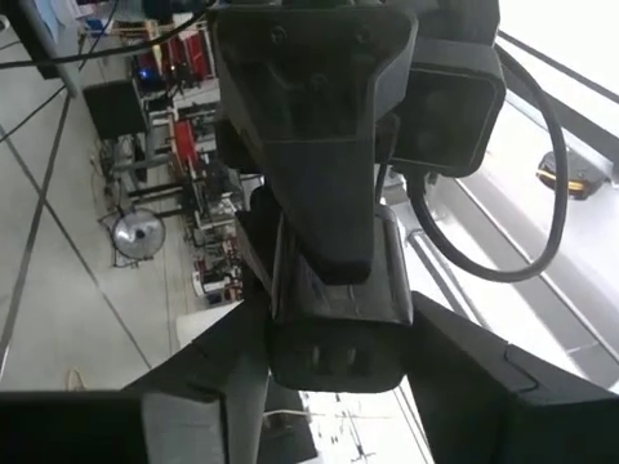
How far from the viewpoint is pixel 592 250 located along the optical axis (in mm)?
2777

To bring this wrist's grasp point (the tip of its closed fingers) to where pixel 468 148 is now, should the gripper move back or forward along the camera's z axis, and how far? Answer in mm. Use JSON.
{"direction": "forward", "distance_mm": 76}

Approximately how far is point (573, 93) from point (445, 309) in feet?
9.850

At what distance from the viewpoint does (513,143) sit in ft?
10.841

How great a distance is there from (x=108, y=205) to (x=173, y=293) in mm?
1304

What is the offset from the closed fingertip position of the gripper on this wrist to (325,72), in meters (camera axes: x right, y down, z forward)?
(-0.002, -0.065, 0.012)

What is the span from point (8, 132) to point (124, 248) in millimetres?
1841

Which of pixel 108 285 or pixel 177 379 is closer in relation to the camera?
pixel 177 379

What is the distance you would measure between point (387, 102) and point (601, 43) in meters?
2.980

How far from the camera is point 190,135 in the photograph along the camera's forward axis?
508.2 cm

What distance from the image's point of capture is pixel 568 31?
259.5 cm

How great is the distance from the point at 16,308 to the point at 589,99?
351.9 centimetres

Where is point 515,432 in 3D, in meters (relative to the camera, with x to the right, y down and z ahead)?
(0.028, 0.028, 0.058)

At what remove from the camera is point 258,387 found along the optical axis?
0.082 metres

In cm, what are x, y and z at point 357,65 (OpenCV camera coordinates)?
(1.4, -4.8, 12.1)

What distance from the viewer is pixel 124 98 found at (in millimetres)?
4560

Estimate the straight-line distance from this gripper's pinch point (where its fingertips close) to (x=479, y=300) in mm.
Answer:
3728

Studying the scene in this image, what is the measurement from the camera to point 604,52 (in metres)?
2.411

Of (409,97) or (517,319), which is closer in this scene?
(409,97)

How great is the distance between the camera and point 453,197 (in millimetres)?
4072

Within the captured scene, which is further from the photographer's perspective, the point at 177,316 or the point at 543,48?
the point at 177,316

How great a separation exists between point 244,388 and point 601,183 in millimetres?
3162

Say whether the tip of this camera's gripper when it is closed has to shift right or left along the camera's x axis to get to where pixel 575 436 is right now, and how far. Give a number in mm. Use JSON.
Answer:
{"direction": "right", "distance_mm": 24}

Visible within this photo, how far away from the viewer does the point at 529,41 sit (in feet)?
9.417

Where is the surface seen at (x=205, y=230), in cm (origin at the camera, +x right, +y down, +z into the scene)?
(-125.9, -2.2, 502.7)

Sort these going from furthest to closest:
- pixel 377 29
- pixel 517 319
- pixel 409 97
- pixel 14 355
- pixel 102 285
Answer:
pixel 102 285 > pixel 517 319 > pixel 14 355 > pixel 409 97 > pixel 377 29

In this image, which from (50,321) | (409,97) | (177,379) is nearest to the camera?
(177,379)
